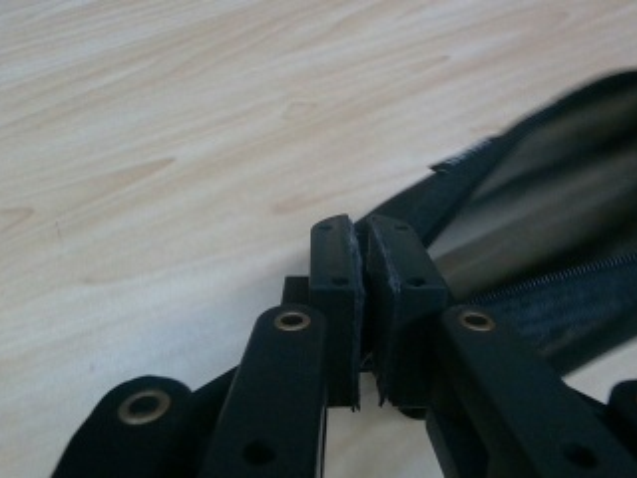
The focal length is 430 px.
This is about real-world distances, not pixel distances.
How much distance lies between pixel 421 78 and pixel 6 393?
0.256 meters

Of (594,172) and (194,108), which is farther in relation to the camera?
(194,108)

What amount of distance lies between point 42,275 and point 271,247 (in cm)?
10.3

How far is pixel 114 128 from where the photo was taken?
0.777ft

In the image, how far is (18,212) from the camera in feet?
0.687

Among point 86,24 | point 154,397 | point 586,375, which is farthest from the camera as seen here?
point 86,24

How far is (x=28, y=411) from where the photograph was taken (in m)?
0.164

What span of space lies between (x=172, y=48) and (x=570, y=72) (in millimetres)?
245

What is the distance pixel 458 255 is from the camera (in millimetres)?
192

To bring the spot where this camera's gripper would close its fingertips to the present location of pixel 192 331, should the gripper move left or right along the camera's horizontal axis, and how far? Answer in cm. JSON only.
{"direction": "left", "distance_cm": 6.2}

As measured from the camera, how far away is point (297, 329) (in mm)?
74

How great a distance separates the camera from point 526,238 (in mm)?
197

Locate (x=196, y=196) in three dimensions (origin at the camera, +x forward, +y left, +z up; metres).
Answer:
(0.214, 0.060, 0.021)

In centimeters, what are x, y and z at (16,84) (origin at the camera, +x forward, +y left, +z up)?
(25.5, 18.0, 9.2)

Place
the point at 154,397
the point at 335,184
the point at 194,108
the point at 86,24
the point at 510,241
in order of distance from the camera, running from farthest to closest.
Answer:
1. the point at 86,24
2. the point at 194,108
3. the point at 335,184
4. the point at 510,241
5. the point at 154,397

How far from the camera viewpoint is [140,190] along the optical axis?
216mm

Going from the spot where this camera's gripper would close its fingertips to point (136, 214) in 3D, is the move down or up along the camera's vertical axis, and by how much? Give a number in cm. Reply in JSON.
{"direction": "up", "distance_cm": 2.0}

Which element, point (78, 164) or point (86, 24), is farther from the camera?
point (86, 24)

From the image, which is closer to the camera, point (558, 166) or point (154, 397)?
point (154, 397)

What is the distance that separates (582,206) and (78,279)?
236 mm

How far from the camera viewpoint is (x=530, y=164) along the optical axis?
209 millimetres

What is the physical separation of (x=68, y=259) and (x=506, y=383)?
0.642 ft

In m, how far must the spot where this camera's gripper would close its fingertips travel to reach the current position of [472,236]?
0.103

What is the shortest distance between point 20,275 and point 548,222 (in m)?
0.242

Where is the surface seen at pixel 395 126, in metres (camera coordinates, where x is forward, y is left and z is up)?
(0.237, -0.042, 0.062)

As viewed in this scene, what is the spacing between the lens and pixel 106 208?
8.28 inches

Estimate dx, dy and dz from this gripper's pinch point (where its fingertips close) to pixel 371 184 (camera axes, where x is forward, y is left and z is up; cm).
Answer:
(10.4, -1.7, 3.5)
